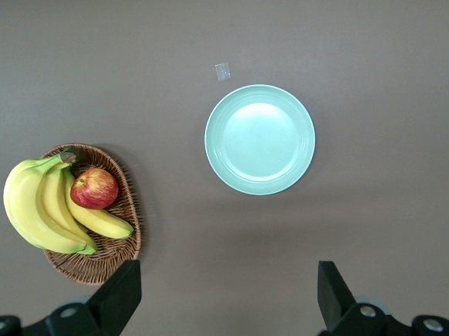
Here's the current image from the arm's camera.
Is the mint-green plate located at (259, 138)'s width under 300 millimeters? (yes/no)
Yes.
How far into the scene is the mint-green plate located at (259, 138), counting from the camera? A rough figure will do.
55 centimeters.
